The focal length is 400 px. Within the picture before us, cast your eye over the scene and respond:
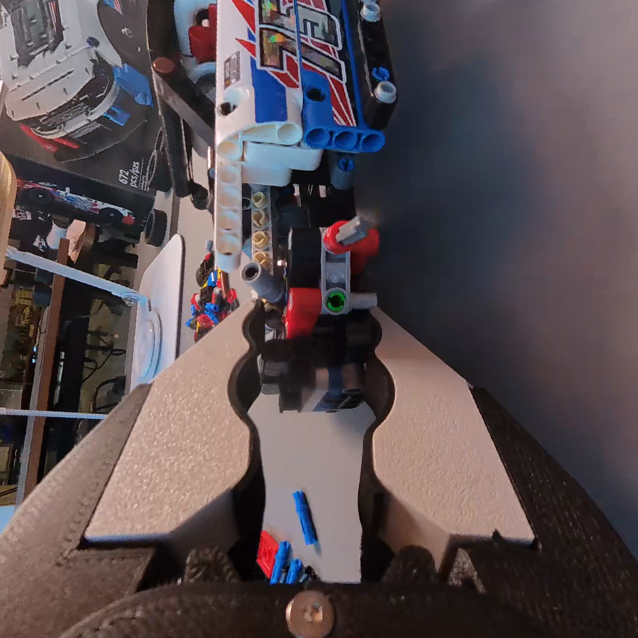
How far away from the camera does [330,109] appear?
0.11 meters

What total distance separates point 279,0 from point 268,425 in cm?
18.6

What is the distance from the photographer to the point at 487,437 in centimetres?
8.0

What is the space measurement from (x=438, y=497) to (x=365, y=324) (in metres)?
0.06

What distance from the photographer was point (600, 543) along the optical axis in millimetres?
61

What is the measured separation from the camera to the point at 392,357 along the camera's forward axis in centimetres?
10.4

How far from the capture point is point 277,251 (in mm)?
124

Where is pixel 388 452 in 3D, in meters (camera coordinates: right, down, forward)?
(0.013, 0.027, 0.076)

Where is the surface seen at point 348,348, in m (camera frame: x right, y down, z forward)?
(0.009, 0.009, 0.117)

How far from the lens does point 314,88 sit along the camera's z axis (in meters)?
0.11

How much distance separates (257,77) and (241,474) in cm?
10.3

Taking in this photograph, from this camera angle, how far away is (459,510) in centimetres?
6.5

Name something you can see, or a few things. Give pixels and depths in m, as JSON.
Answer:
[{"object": "half-built race car", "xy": [291, 86], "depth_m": 0.113}]

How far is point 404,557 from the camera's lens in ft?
0.19
